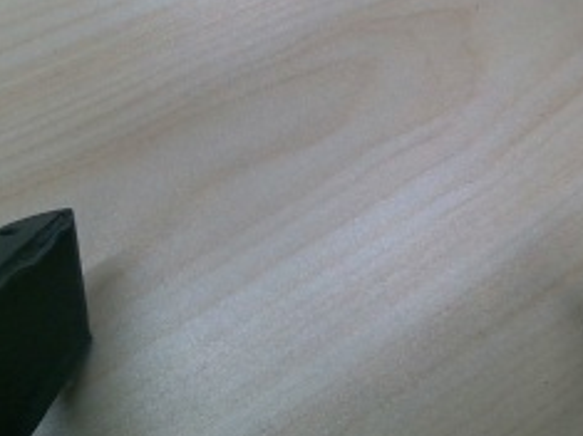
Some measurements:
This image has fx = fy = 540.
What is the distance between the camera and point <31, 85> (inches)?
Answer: Point <31, 85> sits about 4.9 in away.
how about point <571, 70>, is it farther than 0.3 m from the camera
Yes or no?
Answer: No
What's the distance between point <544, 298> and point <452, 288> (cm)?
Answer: Roughly 1.8 cm in a straight line.
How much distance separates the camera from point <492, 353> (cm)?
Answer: About 10.1 cm.
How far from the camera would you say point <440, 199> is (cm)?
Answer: Maybe 11.3 cm.
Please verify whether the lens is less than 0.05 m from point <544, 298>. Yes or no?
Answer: No
